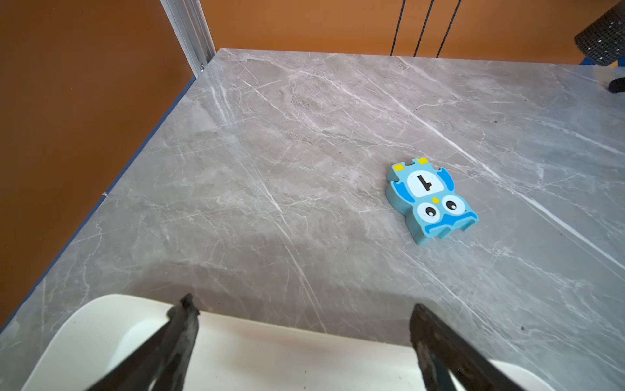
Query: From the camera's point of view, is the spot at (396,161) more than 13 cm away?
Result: yes
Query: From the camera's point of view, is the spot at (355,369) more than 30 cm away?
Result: no
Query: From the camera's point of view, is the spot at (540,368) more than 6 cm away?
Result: yes
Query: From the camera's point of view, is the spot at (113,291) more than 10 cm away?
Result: yes
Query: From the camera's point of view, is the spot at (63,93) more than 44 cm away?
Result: no
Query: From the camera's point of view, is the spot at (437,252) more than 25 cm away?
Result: no
